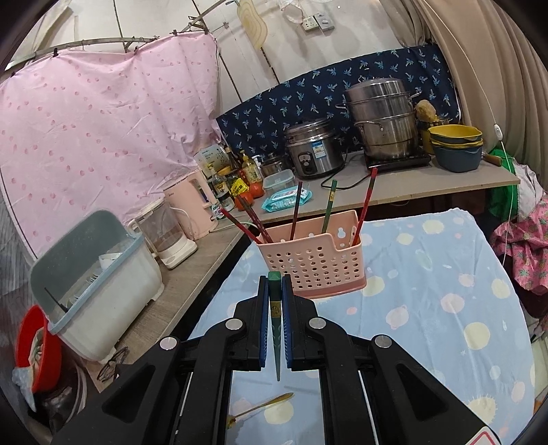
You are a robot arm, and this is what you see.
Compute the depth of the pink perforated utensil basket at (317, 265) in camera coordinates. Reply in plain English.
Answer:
The depth of the pink perforated utensil basket at (317, 265) is 371 mm.
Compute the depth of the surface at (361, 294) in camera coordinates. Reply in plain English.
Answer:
The depth of the surface at (361, 294) is 371 mm.
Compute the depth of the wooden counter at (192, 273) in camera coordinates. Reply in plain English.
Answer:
The depth of the wooden counter at (192, 273) is 591 mm.
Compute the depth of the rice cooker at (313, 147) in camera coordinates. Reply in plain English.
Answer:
The depth of the rice cooker at (313, 147) is 871 mm.
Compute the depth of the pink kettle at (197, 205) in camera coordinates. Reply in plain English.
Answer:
The depth of the pink kettle at (197, 205) is 777 mm.
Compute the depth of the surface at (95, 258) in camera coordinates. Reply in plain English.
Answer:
The depth of the surface at (95, 258) is 530 mm.
